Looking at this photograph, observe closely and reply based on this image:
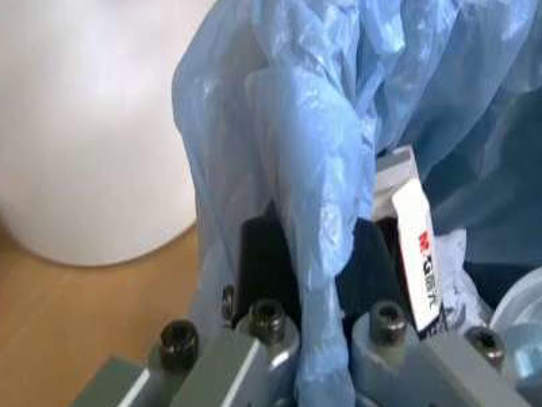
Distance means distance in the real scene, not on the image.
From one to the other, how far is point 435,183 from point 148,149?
0.909 ft

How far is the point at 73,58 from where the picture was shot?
1.134ft

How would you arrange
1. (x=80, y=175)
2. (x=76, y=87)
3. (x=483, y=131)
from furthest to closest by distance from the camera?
(x=80, y=175) → (x=76, y=87) → (x=483, y=131)

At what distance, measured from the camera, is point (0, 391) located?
1.417 feet

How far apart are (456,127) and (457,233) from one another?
6.9 cm

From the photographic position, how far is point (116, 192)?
0.438m

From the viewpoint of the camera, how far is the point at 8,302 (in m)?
0.481

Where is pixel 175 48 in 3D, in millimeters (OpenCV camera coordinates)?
(-84, -102, 380)

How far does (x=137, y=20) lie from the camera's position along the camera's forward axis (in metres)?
0.347

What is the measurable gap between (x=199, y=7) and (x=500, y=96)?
256mm

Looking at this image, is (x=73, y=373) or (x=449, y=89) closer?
(x=449, y=89)

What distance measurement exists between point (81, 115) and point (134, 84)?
0.167ft

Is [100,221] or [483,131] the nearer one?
[483,131]

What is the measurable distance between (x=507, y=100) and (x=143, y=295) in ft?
1.304

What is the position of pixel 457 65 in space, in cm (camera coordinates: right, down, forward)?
(8.1, -4.5, 19.0)

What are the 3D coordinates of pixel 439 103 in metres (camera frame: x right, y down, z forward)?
(0.078, -0.035, 0.202)

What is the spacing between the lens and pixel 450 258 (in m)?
0.261

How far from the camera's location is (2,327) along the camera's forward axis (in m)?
0.465

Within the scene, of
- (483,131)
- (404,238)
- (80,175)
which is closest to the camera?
(404,238)

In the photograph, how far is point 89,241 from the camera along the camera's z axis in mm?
474

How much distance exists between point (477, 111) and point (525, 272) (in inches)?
3.51

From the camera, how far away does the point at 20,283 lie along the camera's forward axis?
19.40 inches

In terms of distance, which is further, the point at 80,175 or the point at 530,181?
the point at 80,175
